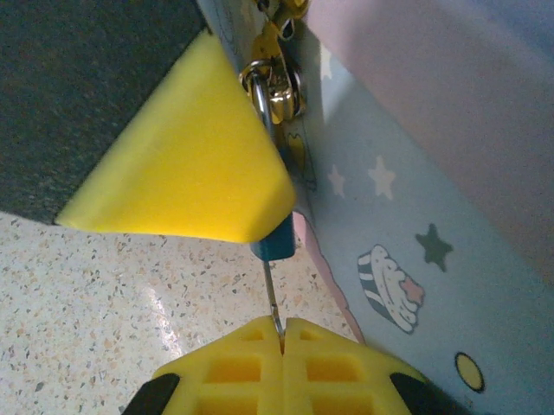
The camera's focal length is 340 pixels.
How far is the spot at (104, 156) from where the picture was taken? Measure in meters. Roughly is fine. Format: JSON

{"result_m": 0.05}

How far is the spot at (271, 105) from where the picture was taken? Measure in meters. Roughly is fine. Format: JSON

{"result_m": 0.08}

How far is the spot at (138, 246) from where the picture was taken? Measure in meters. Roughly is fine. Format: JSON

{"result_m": 0.18}

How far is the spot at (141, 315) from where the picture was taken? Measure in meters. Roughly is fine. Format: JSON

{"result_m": 0.17}

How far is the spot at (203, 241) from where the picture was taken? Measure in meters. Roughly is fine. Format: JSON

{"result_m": 0.17}

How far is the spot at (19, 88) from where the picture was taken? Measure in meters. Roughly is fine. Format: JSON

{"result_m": 0.04}

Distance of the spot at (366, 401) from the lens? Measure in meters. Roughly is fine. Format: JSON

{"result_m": 0.06}

